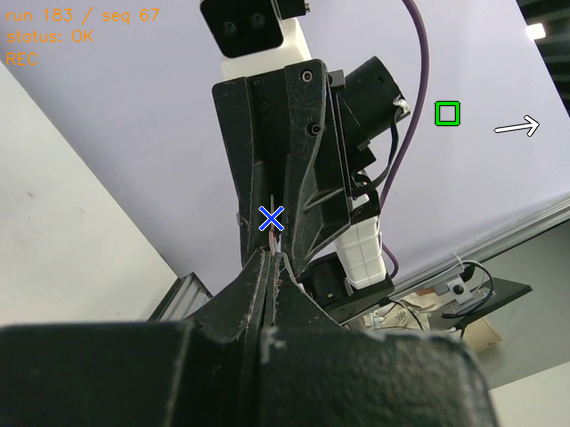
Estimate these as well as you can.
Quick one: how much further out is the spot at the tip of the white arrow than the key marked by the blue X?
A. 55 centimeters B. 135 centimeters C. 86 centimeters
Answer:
A
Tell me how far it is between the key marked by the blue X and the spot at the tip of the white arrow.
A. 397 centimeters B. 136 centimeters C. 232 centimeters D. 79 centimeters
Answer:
D
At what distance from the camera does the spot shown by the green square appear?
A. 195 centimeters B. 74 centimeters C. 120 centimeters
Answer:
B
